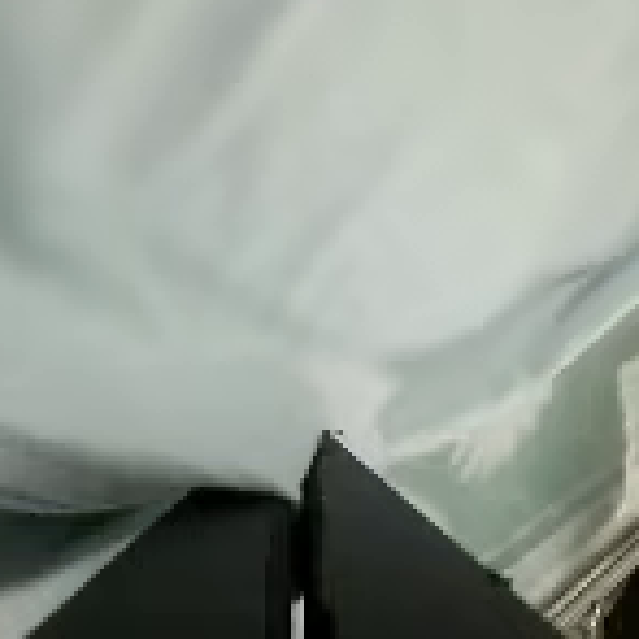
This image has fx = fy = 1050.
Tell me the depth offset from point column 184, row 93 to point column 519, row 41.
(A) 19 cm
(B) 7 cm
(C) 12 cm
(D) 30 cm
(C) 12 cm
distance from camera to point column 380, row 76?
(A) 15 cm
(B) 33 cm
(B) 33 cm
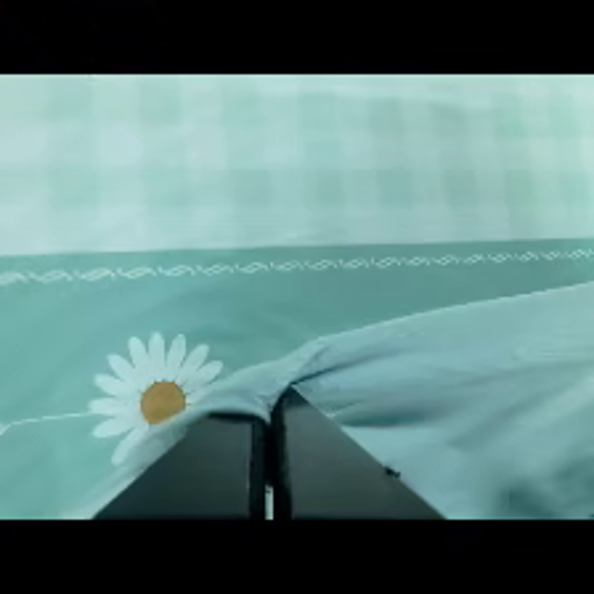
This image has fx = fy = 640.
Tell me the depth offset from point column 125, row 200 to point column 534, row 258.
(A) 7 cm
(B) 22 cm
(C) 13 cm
(C) 13 cm
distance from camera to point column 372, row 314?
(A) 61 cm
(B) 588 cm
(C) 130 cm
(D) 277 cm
(A) 61 cm
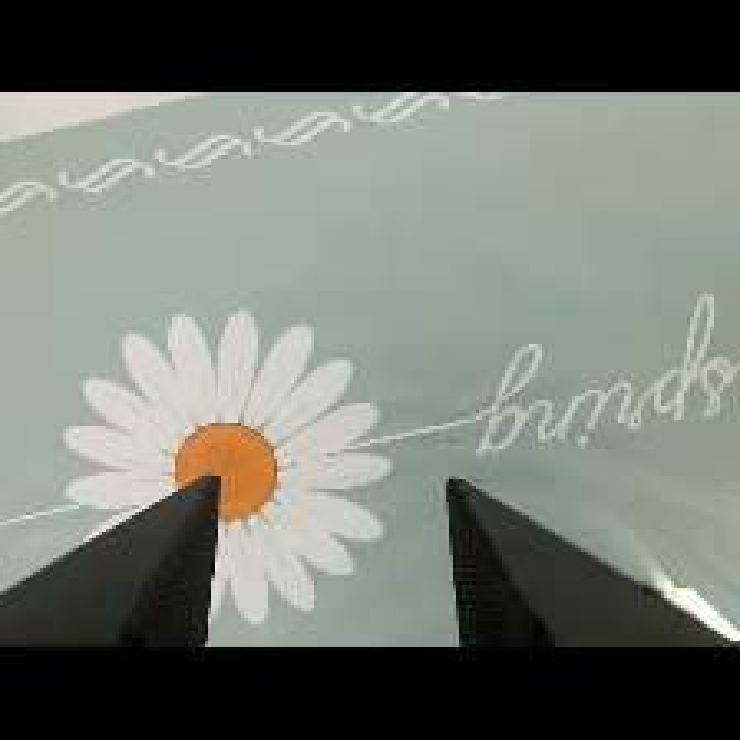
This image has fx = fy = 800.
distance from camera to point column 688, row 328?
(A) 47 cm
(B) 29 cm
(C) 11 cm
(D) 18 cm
(B) 29 cm
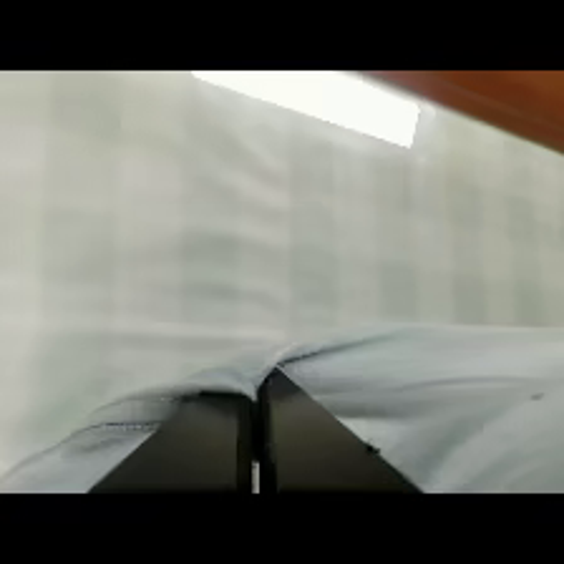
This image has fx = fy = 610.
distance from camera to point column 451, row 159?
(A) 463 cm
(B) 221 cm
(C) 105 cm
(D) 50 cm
(D) 50 cm
